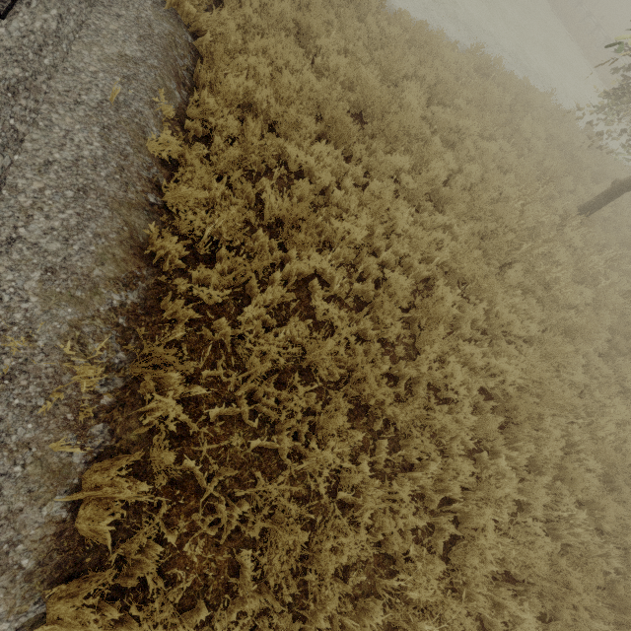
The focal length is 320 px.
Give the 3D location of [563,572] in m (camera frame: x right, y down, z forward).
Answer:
(3.21, 3.32, 4.08)

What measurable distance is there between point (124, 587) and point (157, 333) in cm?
226

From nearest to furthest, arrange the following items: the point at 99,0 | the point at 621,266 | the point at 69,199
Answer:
1. the point at 69,199
2. the point at 99,0
3. the point at 621,266

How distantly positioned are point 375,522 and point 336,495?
50 cm

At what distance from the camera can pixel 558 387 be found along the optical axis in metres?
5.85

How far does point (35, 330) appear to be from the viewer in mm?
2703

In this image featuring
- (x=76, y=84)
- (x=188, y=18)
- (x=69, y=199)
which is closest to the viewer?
(x=69, y=199)

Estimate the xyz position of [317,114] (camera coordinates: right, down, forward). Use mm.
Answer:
(50, -4062, 6387)

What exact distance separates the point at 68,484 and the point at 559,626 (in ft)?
19.2

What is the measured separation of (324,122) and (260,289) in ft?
13.8

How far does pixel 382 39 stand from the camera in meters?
8.88

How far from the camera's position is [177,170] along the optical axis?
412 centimetres

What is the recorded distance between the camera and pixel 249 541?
322cm

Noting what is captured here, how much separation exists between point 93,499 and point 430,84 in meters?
11.1

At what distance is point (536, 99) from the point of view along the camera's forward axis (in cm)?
1171

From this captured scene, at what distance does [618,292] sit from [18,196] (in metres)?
12.3

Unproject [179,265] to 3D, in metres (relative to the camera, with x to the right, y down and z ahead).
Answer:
(-1.67, -0.61, 3.89)

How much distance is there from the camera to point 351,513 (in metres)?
3.57

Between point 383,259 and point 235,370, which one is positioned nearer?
point 235,370

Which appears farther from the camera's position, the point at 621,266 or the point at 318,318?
the point at 621,266

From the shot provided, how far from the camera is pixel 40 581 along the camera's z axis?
2295 mm

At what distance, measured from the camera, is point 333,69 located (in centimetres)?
681

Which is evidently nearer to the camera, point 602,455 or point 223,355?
point 223,355
